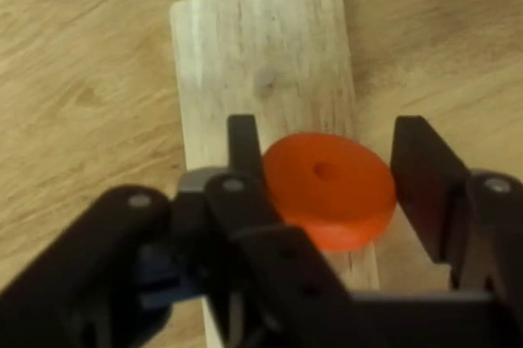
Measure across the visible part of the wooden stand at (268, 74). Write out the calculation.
Actual size ~ 5.4 cm
Opposite edges: (178, 85), (350, 64)
Size in the image = sqrt((350 - 178)**2 + (85 - 64)**2) = 173 px
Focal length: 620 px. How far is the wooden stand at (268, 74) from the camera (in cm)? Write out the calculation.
Depth = focal length * actual size / size in the image = 620 * 5.4 / 173 = 19.4 cm
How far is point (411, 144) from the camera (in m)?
0.153
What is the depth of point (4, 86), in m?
0.207
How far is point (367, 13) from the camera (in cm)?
20.5
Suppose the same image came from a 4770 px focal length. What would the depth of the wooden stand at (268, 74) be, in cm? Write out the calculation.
Depth = focal length * actual size / size in the image = 4770 * 5.4 / 173 = 148.9 cm
